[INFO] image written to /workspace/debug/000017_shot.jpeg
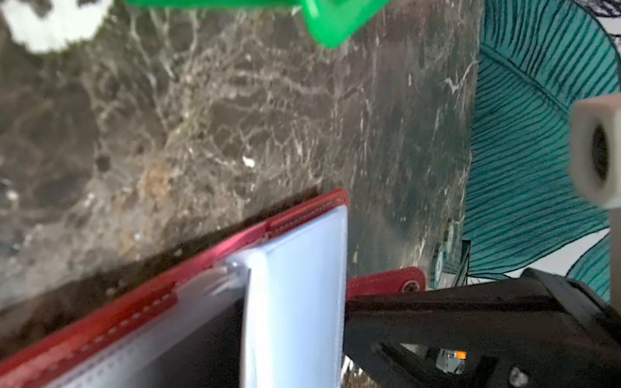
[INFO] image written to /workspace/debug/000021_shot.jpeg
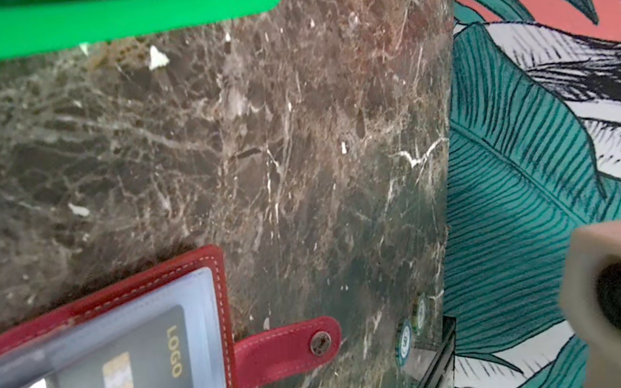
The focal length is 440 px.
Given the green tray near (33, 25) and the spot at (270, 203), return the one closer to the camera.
green tray near (33, 25)
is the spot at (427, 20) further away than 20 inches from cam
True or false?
false
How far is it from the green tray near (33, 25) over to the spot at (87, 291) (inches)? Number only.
2.8
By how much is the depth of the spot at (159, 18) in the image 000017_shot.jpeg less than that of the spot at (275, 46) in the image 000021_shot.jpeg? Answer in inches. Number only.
4.2
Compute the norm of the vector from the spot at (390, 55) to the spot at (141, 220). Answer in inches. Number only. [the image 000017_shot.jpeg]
7.2
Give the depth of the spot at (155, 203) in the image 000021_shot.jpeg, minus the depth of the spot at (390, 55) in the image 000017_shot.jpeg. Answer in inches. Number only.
-4.3
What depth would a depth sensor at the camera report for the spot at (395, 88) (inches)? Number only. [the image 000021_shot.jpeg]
13.9
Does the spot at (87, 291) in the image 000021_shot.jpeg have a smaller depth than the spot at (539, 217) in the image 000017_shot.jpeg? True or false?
true
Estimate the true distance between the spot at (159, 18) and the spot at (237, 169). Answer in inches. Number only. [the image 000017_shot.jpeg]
1.6
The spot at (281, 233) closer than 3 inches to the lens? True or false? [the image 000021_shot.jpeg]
false
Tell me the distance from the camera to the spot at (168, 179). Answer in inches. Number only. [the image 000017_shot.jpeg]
3.6
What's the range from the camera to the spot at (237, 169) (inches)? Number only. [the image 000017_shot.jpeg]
4.6
